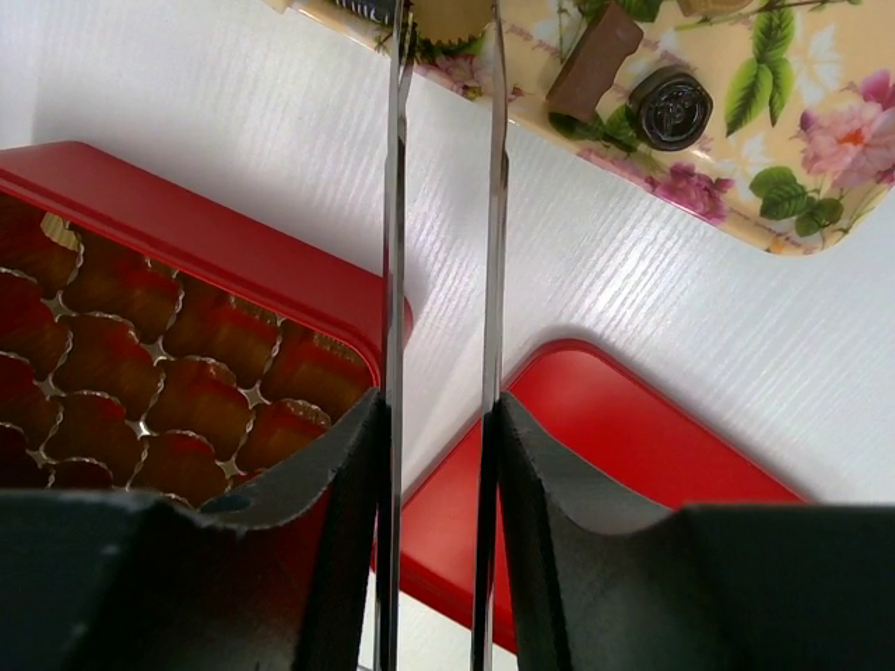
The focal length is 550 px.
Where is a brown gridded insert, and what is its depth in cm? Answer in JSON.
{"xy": [147, 380], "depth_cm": 23.8}
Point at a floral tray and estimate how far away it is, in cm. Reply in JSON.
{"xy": [790, 164], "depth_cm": 20.3}
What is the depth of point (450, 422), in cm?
27.5
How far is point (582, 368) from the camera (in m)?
0.246
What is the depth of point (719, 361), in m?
0.242
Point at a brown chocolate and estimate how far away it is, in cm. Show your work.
Location: (610, 38)
Opposite edges: (573, 50), (614, 76)
Span in pixels = √((614 - 573)² + (76 - 50)²) = 49 px
Actual span ≈ 1.6 cm
Distance from the camera = focal length × actual span / span in pixels = 550 × 1.6 / 49 = 18.0 cm
